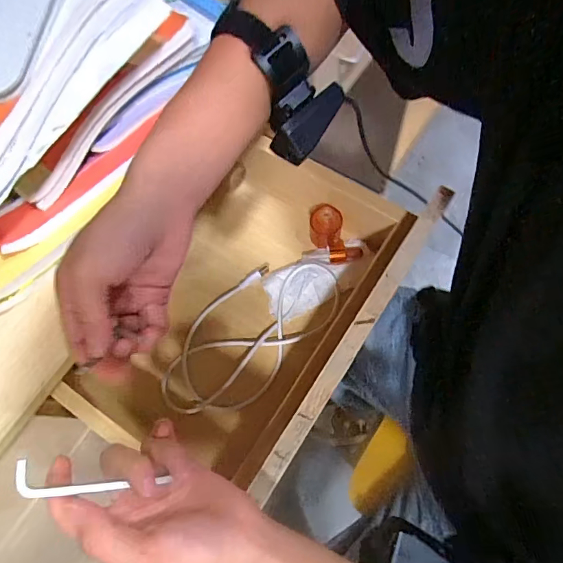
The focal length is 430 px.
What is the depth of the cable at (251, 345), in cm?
48.7
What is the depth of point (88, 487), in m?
0.27
